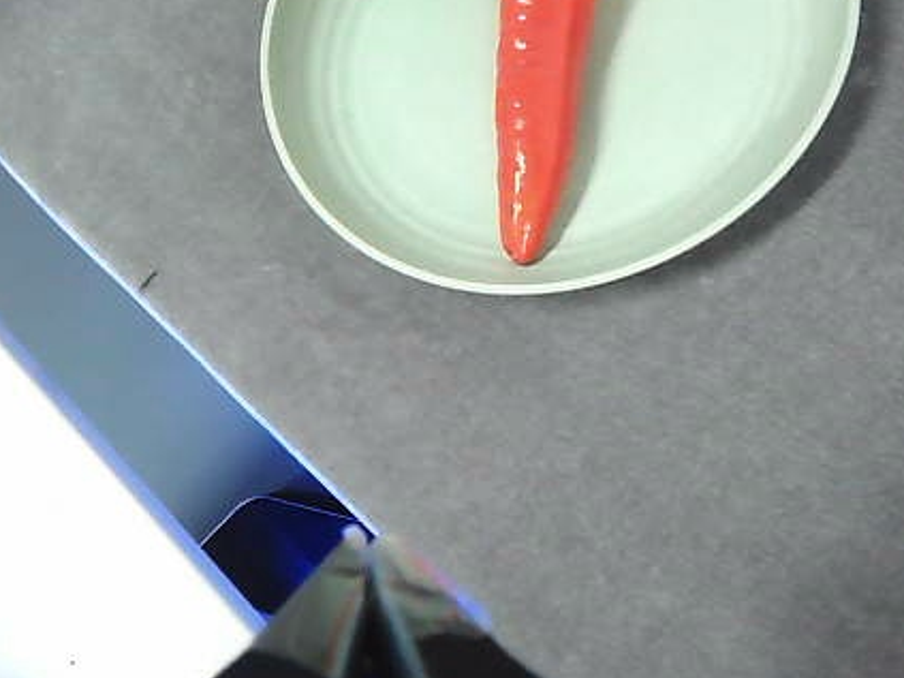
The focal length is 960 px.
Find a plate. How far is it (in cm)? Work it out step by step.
Location: (727, 13)
Edges: (263, 79), (843, 79)
Size in the image = 843 - 263 = 580 px
True size ≈ 18.9 cm
Distance from the camera = focal length * true size / size in the image = 960 * 18.9 / 580 = 31.3 cm
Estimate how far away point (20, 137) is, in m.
0.399
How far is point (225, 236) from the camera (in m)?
0.363
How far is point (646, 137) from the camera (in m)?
0.325
